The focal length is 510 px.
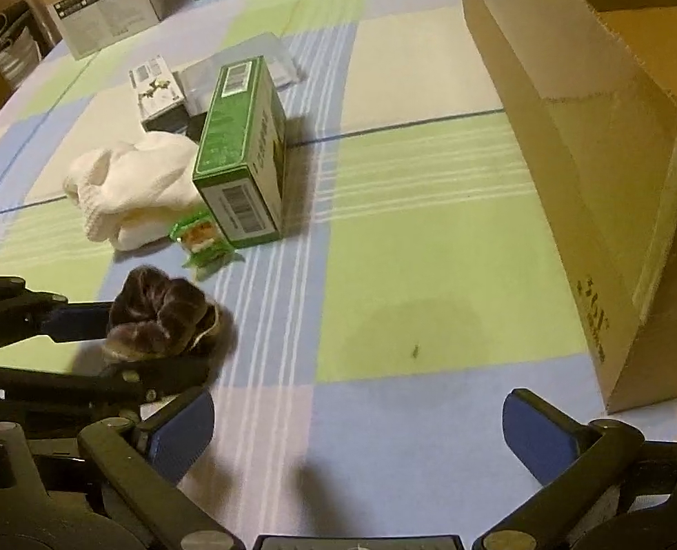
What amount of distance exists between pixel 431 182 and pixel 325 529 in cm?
18.7

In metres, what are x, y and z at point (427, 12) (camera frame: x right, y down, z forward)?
(0.077, -0.233, 0.413)

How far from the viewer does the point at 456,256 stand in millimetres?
242

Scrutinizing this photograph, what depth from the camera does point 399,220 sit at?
26.7 centimetres

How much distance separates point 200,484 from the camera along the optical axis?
0.20m

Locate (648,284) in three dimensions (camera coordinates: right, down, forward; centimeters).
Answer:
(8.0, 0.3, 11.6)

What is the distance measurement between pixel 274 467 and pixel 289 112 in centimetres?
25.3

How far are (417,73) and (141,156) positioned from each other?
7.88 inches

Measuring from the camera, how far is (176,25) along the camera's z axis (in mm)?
555

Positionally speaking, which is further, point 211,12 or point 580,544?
point 211,12

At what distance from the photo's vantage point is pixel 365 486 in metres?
0.18

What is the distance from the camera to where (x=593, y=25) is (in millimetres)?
112

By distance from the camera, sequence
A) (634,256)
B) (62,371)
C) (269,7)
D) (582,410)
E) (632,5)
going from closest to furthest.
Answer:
(634,256) → (582,410) → (62,371) → (632,5) → (269,7)

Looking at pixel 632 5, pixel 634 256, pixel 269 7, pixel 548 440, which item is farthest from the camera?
pixel 269 7

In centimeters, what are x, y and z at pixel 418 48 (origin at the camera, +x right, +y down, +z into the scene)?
(6.1, -17.8, 37.5)

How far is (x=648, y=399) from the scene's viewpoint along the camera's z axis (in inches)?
6.46

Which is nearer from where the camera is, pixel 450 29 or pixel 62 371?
pixel 62 371

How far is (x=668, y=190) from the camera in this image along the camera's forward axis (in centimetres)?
9.4

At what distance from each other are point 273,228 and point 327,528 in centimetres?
15.7

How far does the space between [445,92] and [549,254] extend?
155 millimetres

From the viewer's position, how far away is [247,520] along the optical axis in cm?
18.4

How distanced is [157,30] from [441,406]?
1.905 ft

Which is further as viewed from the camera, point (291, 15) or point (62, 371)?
point (291, 15)
